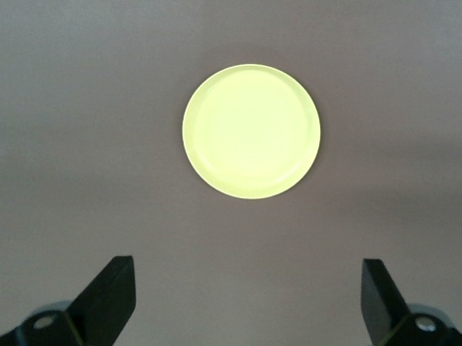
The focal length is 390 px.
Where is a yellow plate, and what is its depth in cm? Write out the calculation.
Location: (251, 121)
Edges: (183, 131), (319, 131)
Size in the image = 319 - 183 = 136 px
True size ~ 18.3 cm
Distance = focal length * true size / size in the image = 390 * 18.3 / 136 = 52.5 cm
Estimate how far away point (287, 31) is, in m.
0.503
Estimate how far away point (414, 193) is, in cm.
54.5
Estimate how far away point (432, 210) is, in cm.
55.0
